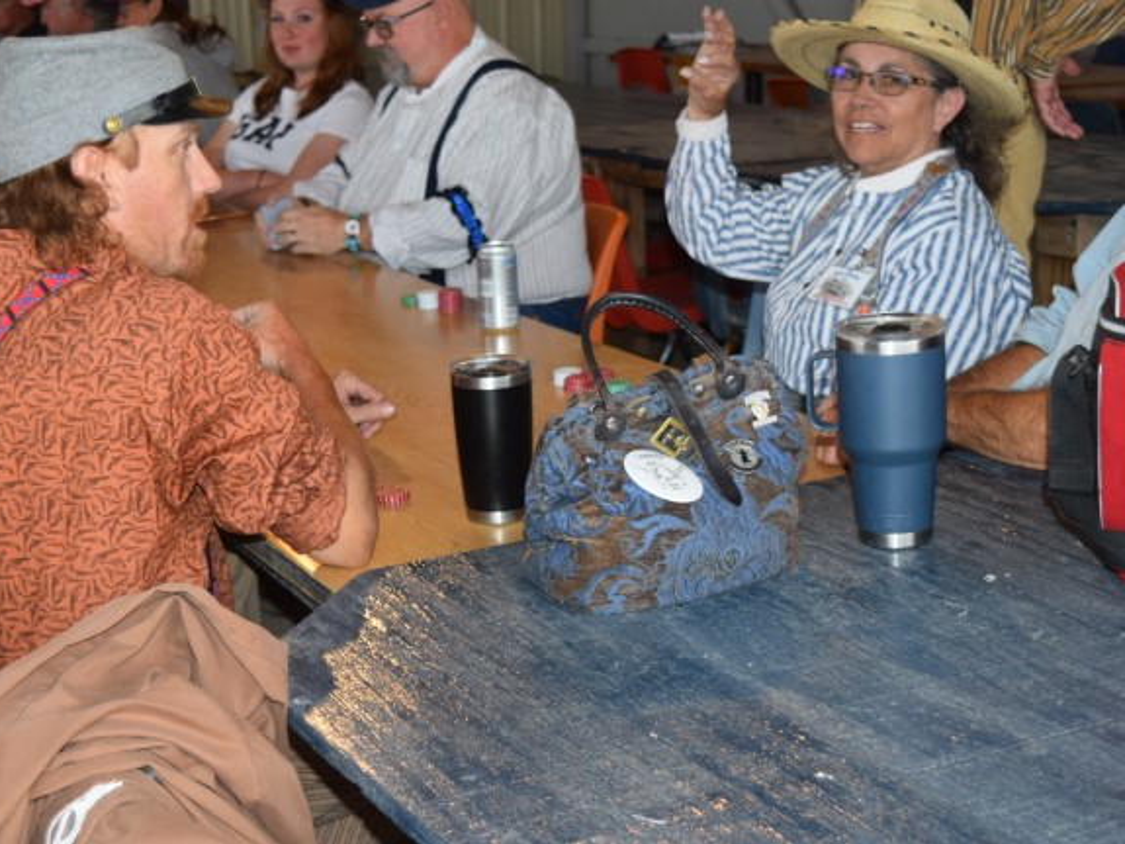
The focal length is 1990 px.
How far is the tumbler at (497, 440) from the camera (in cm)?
219.5
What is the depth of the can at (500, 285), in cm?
308.2
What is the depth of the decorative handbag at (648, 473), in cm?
185.2
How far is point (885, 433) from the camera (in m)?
1.862
